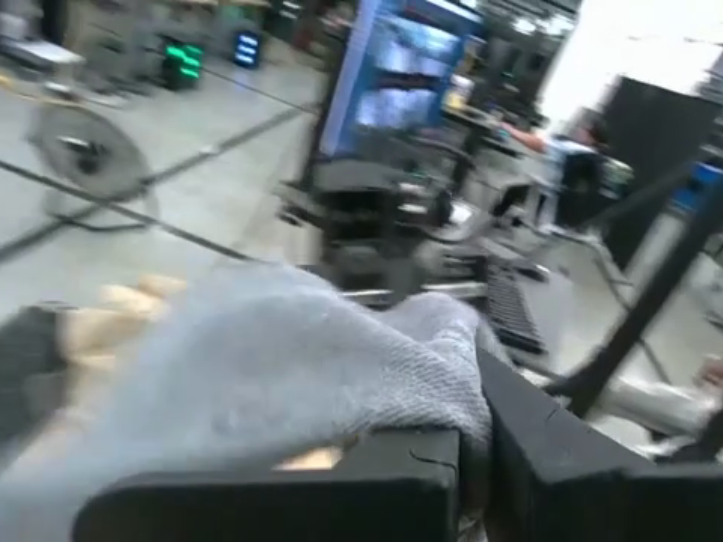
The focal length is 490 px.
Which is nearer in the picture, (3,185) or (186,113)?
(3,185)

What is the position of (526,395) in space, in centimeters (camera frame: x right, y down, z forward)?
(2.6, 2.0, 7.5)

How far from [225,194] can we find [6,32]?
2.403 meters

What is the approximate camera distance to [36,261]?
232.9 cm

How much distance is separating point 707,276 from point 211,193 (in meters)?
4.515

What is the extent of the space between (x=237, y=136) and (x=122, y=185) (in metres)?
2.118

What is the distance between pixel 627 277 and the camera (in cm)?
461.4

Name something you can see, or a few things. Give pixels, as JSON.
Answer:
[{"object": "cloth", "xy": [298, 369]}]

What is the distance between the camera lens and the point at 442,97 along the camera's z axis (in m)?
1.574

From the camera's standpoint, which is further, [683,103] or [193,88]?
[193,88]

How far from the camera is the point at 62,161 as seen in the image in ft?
8.529

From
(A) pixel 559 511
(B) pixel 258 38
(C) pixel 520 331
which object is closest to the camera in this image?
(A) pixel 559 511

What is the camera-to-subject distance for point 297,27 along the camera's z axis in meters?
6.237

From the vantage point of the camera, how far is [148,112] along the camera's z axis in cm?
438.4

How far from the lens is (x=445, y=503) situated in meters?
0.034

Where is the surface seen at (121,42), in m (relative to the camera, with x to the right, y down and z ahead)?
(-2.174, -2.078, 4.649)

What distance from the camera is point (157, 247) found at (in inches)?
107.14

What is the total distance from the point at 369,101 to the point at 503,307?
0.599 meters
